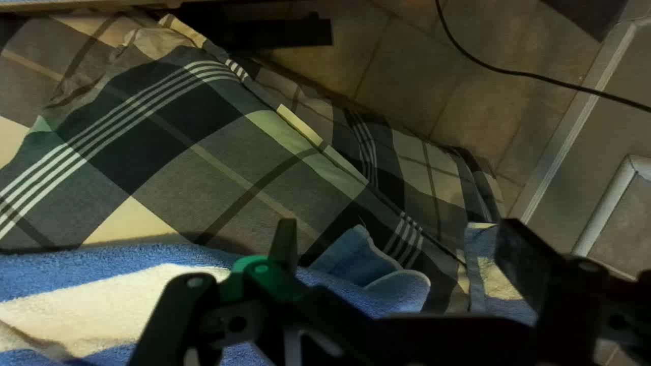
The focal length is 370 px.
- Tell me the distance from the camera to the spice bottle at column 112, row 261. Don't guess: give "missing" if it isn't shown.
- missing
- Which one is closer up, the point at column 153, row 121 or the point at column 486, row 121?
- the point at column 153, row 121
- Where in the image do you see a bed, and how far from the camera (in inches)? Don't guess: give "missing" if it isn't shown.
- column 229, row 178, 16 inches
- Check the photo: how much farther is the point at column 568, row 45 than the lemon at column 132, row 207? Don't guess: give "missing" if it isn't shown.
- missing
